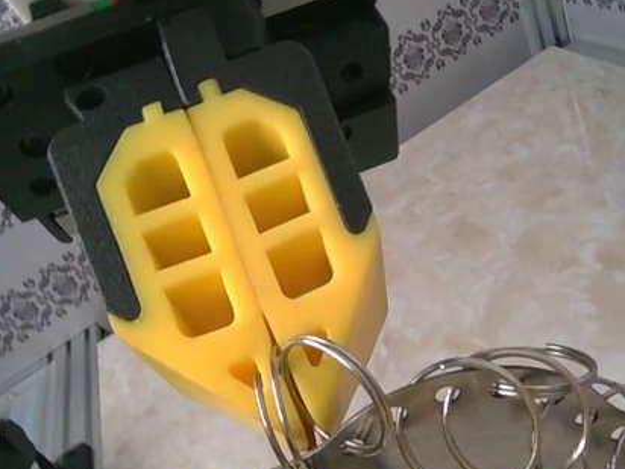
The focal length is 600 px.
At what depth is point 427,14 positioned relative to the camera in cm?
76.9

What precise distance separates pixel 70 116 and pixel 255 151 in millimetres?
44

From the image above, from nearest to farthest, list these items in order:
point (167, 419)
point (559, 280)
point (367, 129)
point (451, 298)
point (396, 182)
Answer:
point (367, 129) < point (559, 280) < point (451, 298) < point (167, 419) < point (396, 182)

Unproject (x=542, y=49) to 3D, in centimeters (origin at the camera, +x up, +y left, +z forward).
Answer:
(25.3, -31.6, 82.4)

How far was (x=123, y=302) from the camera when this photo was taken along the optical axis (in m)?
0.106

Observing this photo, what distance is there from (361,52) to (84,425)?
0.621 meters

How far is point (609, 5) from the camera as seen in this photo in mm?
705

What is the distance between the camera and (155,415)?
60.6 centimetres

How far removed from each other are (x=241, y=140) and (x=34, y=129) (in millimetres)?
49

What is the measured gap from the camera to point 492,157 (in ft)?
2.175

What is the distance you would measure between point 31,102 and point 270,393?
0.079 m

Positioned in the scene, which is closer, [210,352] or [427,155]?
[210,352]

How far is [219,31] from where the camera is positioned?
12.1 centimetres

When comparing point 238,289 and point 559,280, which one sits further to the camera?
point 559,280

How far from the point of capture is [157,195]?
0.119 m

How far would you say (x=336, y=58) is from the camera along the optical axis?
15.0cm

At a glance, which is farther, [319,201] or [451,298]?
[451,298]

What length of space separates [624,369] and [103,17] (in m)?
0.405

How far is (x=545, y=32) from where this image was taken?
810mm

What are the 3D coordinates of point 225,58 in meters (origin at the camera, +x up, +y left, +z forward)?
(0.034, 0.017, 0.118)

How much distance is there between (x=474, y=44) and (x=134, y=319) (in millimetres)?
789

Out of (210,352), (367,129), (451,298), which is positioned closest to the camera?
(210,352)

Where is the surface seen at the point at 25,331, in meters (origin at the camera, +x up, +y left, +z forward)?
(-0.127, 0.373, 0.780)
